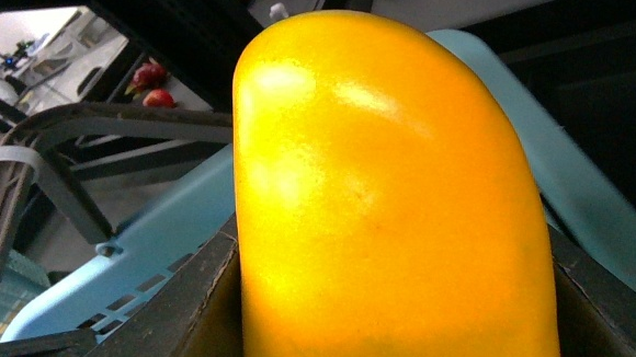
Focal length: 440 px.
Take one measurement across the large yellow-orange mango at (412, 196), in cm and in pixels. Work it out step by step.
Physical size ≈ 5.2 cm
Opposite edges: (235, 206), (538, 189)
Size in the image = √((538 - 235)² + (206 - 189)²) = 303 px
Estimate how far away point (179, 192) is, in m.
0.27
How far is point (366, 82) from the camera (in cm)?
6.9
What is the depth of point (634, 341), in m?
0.06
